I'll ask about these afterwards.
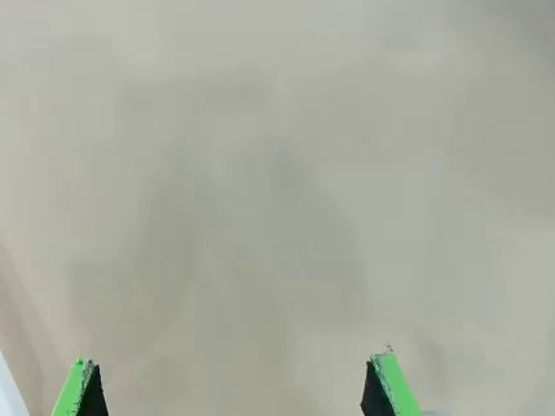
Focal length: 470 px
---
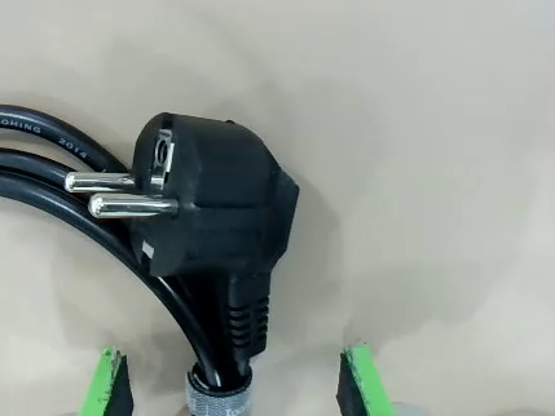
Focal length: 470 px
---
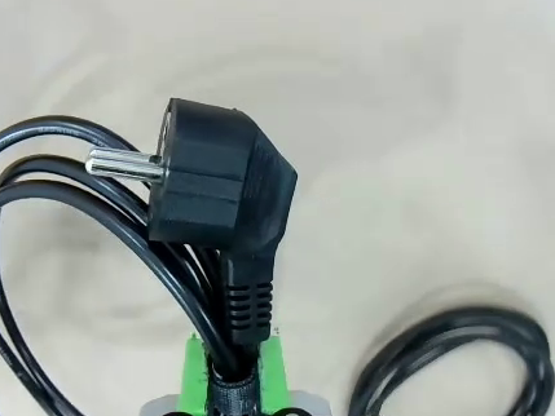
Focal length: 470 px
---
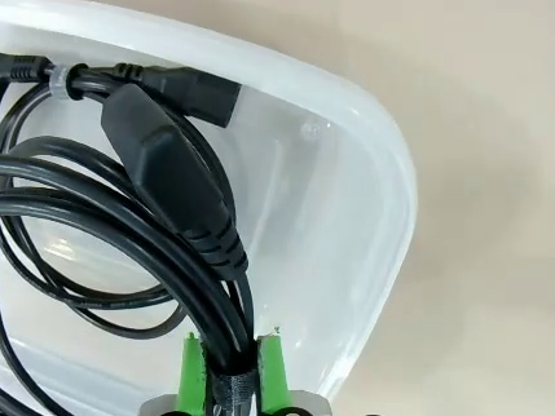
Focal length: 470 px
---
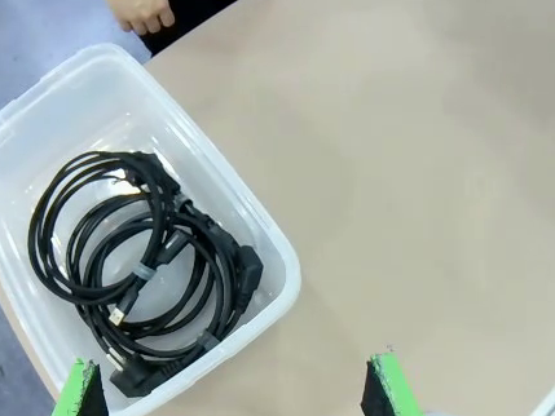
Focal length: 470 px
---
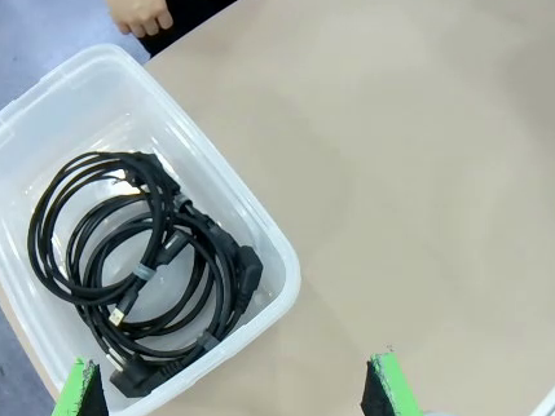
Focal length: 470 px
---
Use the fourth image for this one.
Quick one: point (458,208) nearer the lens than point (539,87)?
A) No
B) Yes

A

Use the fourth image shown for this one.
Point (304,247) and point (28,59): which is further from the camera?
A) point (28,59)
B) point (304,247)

B

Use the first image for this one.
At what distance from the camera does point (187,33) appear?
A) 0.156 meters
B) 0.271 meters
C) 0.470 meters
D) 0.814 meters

B

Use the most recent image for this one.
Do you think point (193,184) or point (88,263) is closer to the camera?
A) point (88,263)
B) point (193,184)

A

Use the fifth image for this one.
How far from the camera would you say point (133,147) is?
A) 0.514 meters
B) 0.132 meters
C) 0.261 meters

A

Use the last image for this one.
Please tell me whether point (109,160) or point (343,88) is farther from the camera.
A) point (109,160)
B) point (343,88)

B

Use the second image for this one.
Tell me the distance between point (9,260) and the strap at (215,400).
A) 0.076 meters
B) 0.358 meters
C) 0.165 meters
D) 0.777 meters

A

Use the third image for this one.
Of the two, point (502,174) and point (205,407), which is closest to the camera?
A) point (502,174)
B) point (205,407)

B

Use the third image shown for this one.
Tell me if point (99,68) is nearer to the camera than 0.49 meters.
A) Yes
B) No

A

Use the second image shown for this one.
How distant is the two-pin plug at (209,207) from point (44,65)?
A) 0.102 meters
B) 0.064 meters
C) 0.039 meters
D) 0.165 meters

B

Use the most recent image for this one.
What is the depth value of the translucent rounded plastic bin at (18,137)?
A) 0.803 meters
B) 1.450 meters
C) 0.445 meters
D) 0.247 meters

C

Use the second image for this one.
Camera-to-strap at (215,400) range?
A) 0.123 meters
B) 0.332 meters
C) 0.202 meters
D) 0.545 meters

A

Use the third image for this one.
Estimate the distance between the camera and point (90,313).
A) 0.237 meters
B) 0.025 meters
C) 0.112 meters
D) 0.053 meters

A

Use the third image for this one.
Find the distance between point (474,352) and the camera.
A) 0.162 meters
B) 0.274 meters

B

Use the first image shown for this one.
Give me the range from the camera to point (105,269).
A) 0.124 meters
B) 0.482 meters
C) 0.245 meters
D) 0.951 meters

C

